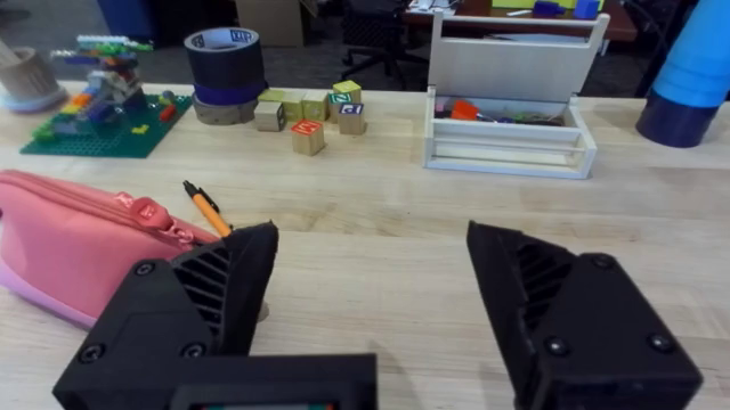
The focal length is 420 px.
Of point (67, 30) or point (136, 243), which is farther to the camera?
point (67, 30)

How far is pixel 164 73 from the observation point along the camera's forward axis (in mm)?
2821

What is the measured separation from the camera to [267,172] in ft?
1.576

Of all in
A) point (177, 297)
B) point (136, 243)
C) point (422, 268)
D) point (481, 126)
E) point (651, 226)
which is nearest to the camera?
point (177, 297)

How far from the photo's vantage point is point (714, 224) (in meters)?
0.409

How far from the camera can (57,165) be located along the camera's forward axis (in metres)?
0.493

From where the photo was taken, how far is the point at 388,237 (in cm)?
39.8

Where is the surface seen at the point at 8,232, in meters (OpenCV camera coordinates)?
(-0.279, 0.026, 0.322)

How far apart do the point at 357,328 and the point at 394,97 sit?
39.2 cm

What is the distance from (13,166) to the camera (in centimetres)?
49.2

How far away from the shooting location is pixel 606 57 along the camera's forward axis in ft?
9.497

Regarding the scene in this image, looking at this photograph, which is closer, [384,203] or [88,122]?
[384,203]

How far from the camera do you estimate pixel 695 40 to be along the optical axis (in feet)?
1.494

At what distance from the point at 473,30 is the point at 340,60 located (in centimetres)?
260.7

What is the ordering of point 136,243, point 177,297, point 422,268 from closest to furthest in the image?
point 177,297 < point 136,243 < point 422,268

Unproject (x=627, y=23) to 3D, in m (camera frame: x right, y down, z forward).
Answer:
(0.769, -0.526, 1.245)

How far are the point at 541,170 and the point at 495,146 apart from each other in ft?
0.188

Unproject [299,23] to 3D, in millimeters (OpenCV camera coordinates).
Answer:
(-519, -1291, 3060)

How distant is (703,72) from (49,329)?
67.5 centimetres

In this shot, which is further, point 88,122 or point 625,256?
point 88,122

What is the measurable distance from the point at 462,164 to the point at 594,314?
14.42 inches

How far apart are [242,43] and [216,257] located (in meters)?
0.499

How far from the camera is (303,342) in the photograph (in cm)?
31.5
